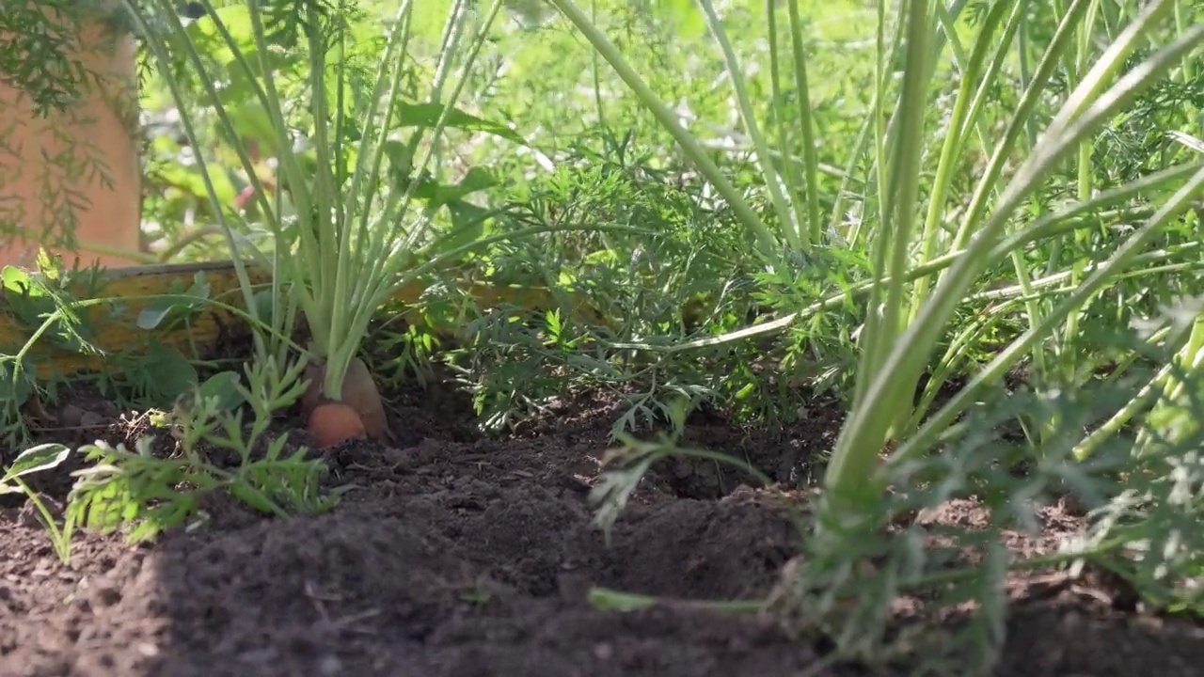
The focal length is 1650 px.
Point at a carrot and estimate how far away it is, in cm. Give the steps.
Location: (352, 399)
Opposite edges: (306, 372), (391, 433)
Apparent size = √((391 − 306)² + (433 − 372)²) = 105 px
Physical size ≈ 5.0 cm
Depth = focal length × physical size / apparent size = 1650 × 5.0 / 105 = 78.6 cm
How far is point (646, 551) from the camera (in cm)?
63.9
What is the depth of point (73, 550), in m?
0.646
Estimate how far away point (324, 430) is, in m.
0.763
